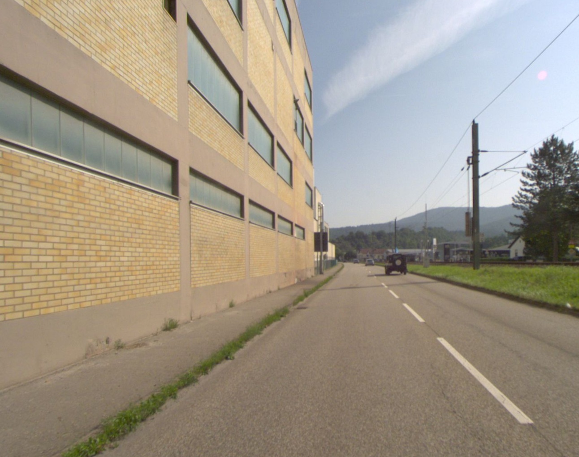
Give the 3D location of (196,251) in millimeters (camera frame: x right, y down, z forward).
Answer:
(-2175, 623, 10775)

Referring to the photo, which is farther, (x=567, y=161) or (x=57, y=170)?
(x=567, y=161)

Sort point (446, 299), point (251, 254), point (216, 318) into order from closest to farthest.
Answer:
1. point (216, 318)
2. point (446, 299)
3. point (251, 254)

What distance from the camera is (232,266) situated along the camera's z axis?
13.5 metres

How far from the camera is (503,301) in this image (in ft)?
41.9

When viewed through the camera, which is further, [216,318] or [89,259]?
[216,318]

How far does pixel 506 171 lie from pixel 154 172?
74.6 feet

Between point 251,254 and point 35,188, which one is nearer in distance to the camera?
point 35,188

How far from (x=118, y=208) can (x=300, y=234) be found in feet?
69.1

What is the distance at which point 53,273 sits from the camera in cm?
608

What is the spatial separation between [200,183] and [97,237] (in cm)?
492

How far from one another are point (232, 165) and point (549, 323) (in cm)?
1032

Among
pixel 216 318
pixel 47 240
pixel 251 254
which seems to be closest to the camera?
pixel 47 240

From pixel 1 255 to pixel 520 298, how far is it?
42.2 feet

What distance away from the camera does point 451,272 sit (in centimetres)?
2589

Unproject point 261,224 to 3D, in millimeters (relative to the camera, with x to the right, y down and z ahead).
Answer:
(-999, -124, 17885)

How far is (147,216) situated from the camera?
8.55 m

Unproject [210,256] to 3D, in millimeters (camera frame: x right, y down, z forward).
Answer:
(-2013, 801, 11664)

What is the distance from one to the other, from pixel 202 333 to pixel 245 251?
19.0 feet

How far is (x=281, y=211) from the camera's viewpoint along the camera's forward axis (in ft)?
70.3

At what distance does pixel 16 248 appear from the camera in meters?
5.56

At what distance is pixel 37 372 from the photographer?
225 inches

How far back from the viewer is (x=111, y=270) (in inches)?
289
